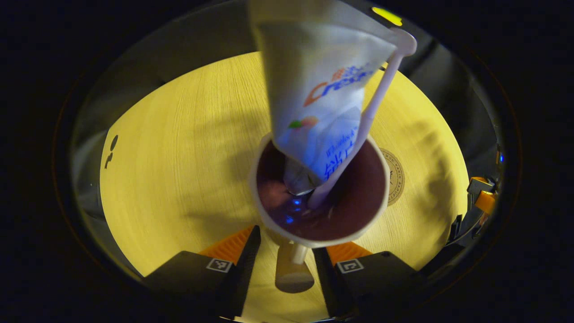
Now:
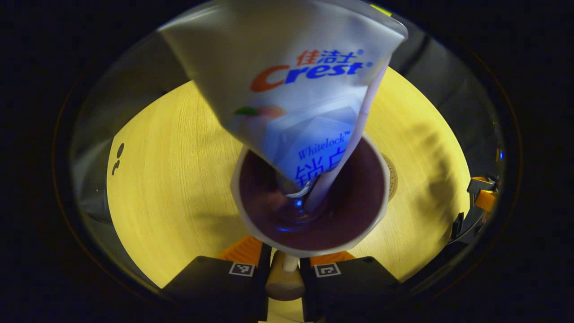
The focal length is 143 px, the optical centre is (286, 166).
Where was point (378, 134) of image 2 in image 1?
[386, 133]
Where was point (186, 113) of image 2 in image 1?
[184, 103]
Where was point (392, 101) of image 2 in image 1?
[397, 99]
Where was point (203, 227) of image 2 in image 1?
[199, 226]
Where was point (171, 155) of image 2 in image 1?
[165, 147]
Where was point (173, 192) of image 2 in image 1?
[167, 187]
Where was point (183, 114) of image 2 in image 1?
[181, 104]
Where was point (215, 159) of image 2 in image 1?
[214, 151]
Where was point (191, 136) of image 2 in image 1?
[188, 126]
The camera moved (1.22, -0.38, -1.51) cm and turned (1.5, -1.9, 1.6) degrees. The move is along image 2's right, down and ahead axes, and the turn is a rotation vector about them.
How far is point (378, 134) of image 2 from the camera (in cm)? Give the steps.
Same point in image 1: (386, 133)
Lens distortion: too large to triangulate
Depth ≈ 20.9 cm
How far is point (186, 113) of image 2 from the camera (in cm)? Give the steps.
Same point in image 1: (184, 103)
Lens distortion: too large to triangulate
Depth ≈ 22.9 cm
